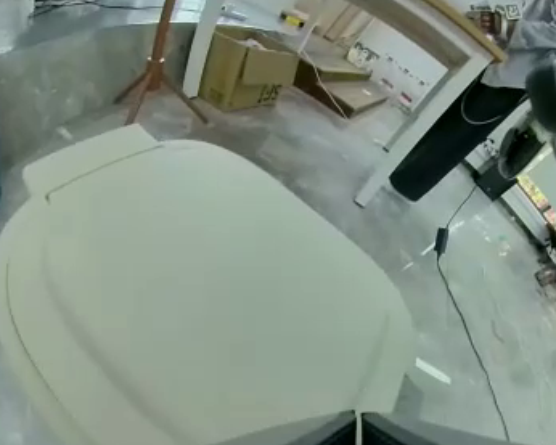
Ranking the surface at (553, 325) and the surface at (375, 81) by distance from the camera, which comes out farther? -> The surface at (375, 81).
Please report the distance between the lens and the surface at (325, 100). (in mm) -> Roughly 1747 millimetres.
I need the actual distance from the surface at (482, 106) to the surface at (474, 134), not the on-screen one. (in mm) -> Roughly 127 millimetres.
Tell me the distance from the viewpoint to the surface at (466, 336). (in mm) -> Roughly 708 millimetres.
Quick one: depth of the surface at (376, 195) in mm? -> Roughly 1152 millimetres.
